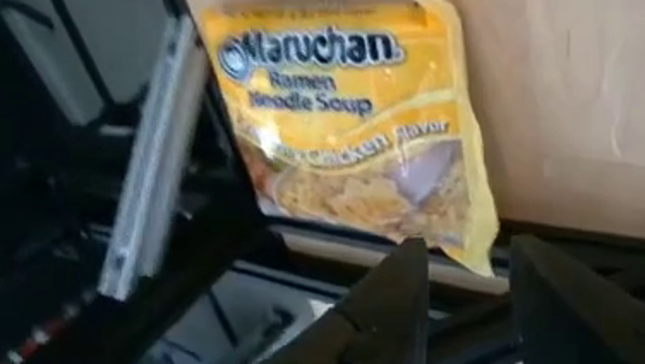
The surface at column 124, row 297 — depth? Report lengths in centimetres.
30.6

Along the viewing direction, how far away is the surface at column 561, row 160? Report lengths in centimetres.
21.9

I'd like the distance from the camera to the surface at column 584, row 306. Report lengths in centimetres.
7.0

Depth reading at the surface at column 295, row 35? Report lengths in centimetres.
24.1

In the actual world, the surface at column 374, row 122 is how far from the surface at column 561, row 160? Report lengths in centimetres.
8.0

